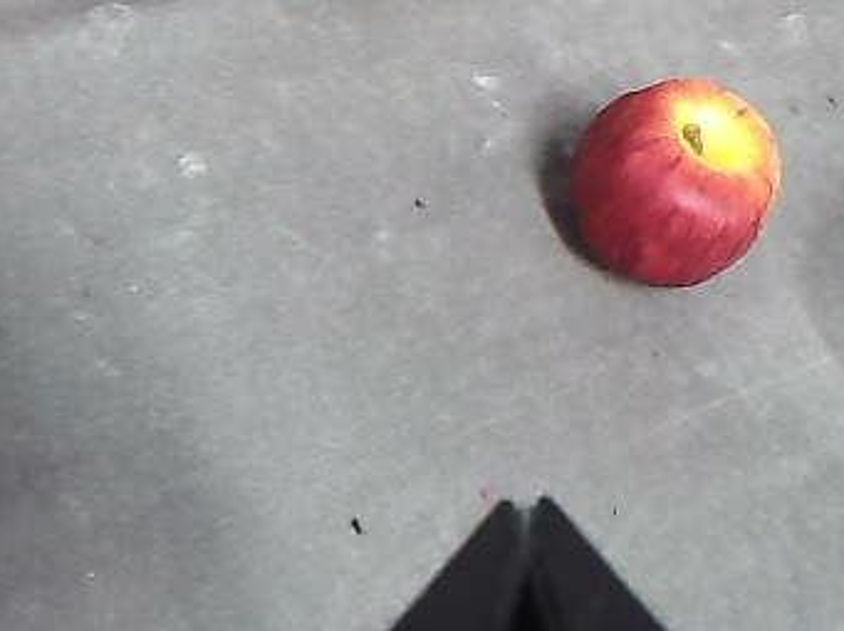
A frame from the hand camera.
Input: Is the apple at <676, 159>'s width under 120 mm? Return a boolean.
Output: True
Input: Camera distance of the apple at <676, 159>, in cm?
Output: 38.6 cm.
